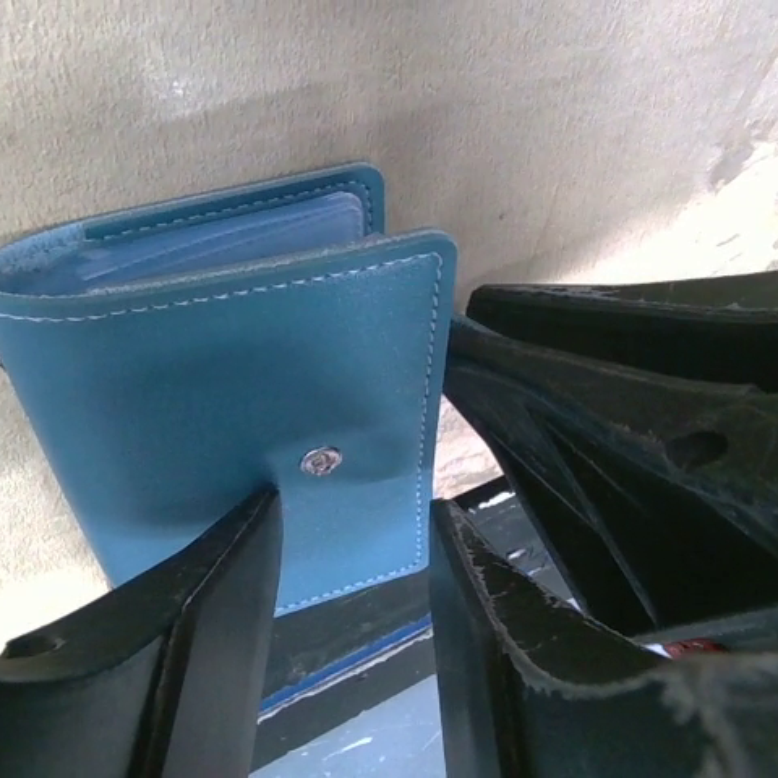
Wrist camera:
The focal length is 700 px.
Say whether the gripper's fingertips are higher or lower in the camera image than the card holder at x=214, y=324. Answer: lower
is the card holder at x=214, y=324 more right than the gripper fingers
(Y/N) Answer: N
